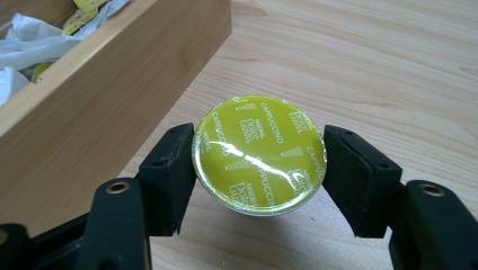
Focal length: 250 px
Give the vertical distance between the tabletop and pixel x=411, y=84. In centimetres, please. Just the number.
0
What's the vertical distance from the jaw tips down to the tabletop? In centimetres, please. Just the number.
5
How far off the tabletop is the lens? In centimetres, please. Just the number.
15
